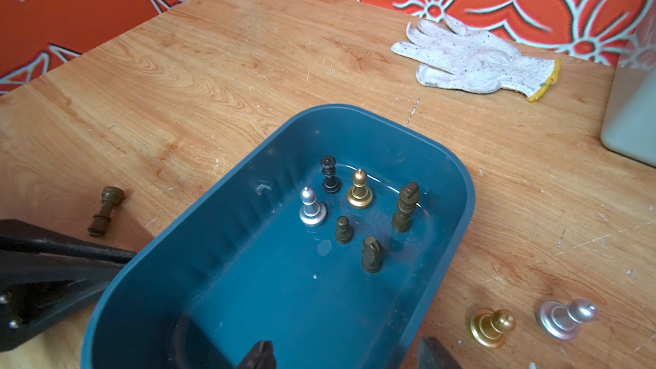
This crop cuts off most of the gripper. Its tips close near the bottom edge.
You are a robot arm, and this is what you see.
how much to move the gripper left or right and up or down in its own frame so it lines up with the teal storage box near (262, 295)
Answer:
The gripper should go 0.070 meters to the left and 0.072 meters down.
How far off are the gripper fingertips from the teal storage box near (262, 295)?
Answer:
0.141 meters in a straight line.
